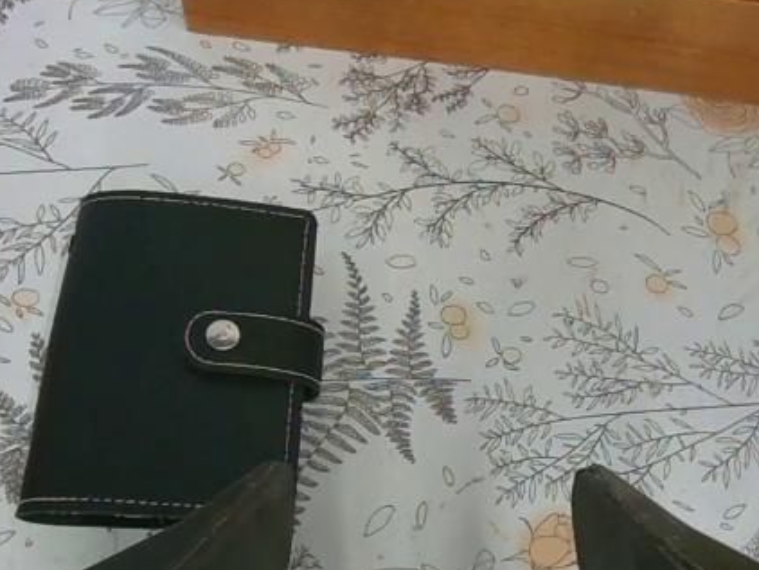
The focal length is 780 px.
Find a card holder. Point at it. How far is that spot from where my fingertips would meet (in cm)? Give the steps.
Where the fingertips would meet: pixel (431, 484), depth: about 14.9 cm
Card holder: pixel (182, 371), depth: about 22.6 cm
Ahead = object depth - fingertip depth = 22.6 - 14.9 = 7.7 cm
Right of the fingertips: about -7.3 cm
Down from the fingertips: about -2.3 cm
Straight-line distance = sqrt(ahead^2 + right^2 + down^2) = sqrt(7.7^2 + (-7.3)^2 + (-2.3)^2) = 10.9 cm
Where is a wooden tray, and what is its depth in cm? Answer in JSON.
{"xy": [732, 24], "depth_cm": 29.0}
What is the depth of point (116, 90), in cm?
28.2
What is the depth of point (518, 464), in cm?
25.2
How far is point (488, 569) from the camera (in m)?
0.238
